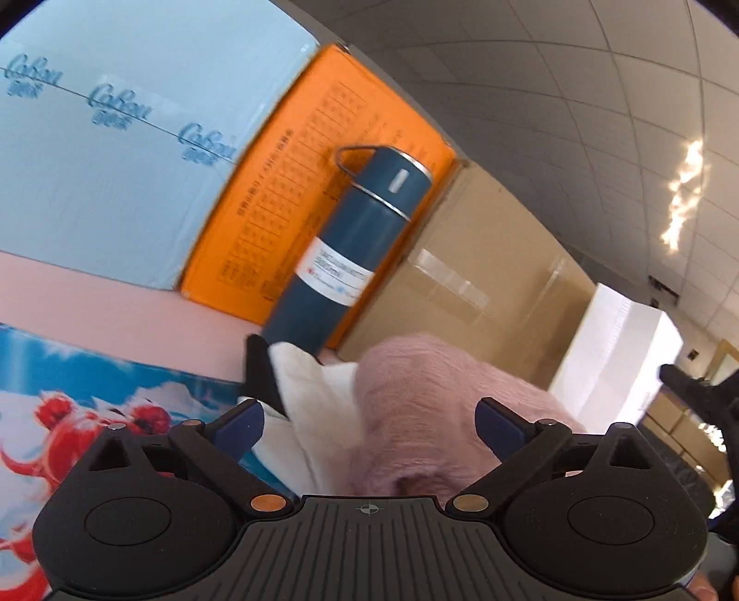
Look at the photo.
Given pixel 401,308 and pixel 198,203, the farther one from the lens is pixel 401,308.
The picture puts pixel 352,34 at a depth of 2.915 meters.
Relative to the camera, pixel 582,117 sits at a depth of 2.269 meters.
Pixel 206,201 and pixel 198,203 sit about 0.007 meters from each other.
